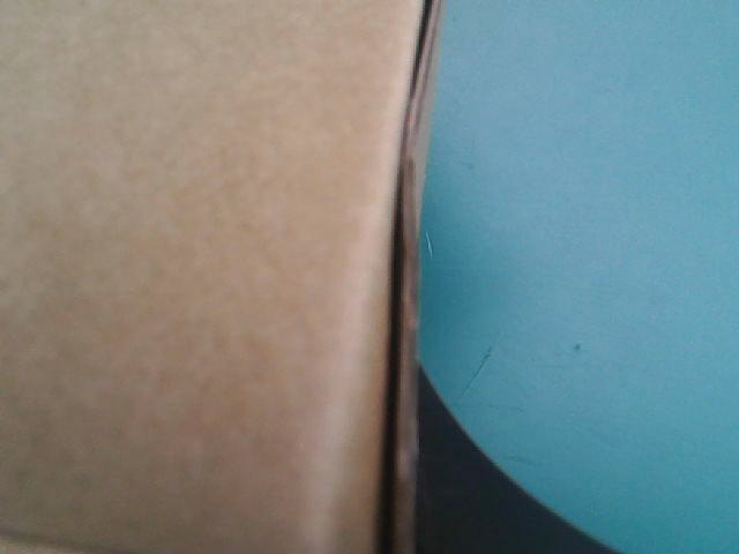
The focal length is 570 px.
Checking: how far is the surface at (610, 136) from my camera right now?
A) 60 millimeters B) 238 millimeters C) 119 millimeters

B)

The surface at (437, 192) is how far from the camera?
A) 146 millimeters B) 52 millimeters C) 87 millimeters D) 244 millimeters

D)

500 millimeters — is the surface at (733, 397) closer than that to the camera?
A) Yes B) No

A)

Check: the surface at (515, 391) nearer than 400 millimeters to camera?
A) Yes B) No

A)

